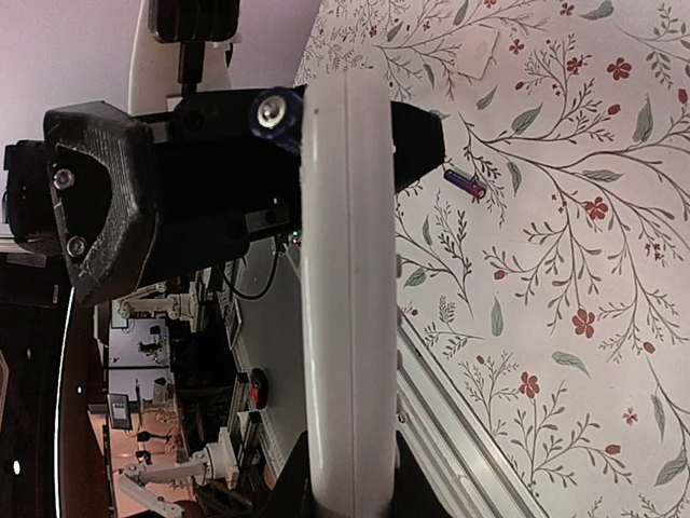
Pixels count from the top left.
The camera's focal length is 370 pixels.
Operator: At what distance from the camera does pixel (x=616, y=422) appear? Reply in plain English.
Robot: The camera sees pixel (x=616, y=422) at a depth of 6.8 inches.
Operator: Can you measure pixel (x=504, y=270) to pixel (x=264, y=273)? Reply in plain English.
Robot: The straight-line distance between pixel (x=504, y=270) and pixel (x=264, y=273) is 21.2 inches.
Operator: Depth estimate for pixel (x=561, y=330), please. Reply in plain English.
Robot: Pixel (x=561, y=330) sits 8.5 inches from the camera.
Operator: Taking depth into account, what's the distance between pixel (x=182, y=381) and pixel (x=561, y=330)? Reply in plain English.
Robot: A straight line from pixel (x=182, y=381) to pixel (x=561, y=330) would be 147.8 inches long.
Operator: Estimate depth: pixel (x=182, y=381). Reply in plain English.
Robot: From the viewpoint of this photo, pixel (x=182, y=381) is 129.7 inches away.
